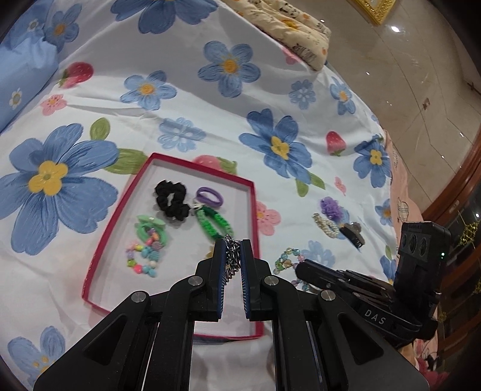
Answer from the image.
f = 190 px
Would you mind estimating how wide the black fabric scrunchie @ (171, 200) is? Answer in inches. 1.9in
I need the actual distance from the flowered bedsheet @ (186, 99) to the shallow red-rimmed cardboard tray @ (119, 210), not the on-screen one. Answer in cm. 35.1cm
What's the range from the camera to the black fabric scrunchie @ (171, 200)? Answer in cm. 28.7cm
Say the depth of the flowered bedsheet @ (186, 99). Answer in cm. 43.6cm
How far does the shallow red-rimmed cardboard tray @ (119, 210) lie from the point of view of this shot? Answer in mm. 230mm
